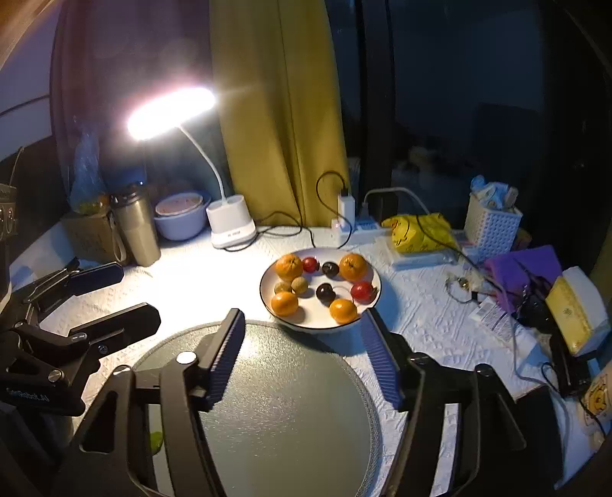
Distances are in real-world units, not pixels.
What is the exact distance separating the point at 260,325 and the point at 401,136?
0.482 m

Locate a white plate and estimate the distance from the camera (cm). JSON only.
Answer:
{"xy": [266, 298], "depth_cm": 32.9}

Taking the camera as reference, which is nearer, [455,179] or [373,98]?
[373,98]

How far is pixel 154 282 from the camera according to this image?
388mm

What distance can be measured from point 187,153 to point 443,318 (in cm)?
64.4

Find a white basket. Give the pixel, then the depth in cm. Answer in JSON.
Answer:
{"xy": [492, 225], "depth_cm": 33.3}

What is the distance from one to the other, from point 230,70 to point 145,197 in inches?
11.54

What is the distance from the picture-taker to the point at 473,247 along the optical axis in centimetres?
37.3

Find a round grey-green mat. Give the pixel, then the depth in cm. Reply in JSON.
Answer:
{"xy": [283, 413], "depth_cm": 20.3}

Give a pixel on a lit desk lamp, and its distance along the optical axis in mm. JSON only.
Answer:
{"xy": [230, 225], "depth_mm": 509}

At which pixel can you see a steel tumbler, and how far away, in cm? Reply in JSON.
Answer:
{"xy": [136, 225], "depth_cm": 37.4}

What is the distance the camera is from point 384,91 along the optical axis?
1.299 feet

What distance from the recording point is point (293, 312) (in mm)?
315

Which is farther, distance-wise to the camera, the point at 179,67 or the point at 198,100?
the point at 179,67

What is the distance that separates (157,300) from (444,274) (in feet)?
1.676

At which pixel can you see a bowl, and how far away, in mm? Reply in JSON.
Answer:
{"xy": [180, 217], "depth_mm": 449}

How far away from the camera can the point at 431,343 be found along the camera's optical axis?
10.24 inches

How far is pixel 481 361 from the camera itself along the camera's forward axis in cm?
21.6

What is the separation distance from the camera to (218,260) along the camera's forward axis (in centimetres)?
44.9

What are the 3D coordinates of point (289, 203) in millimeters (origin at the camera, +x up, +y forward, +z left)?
(107, 526, 31)

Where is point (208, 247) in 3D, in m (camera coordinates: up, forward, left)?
(0.007, 0.491, 0.208)

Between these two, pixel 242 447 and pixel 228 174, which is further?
pixel 228 174

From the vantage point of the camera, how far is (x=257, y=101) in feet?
1.189
